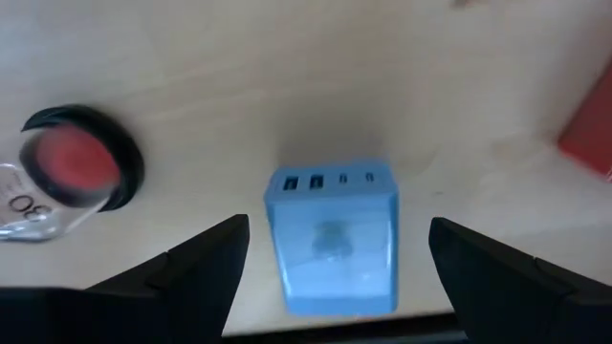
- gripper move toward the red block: Right: 8.3 centimetres; up: 3.1 centimetres; forward: 0.4 centimetres
